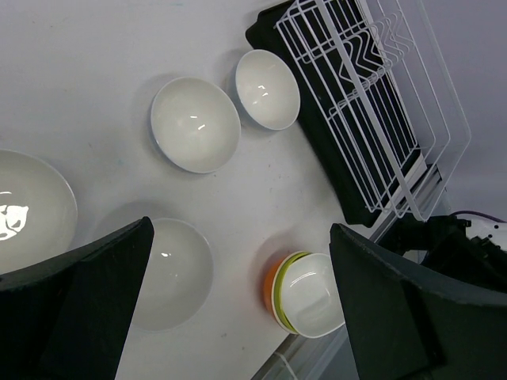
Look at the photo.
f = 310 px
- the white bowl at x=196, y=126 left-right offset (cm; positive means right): -7
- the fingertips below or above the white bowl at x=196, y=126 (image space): below
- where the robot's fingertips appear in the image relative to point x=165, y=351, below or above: above
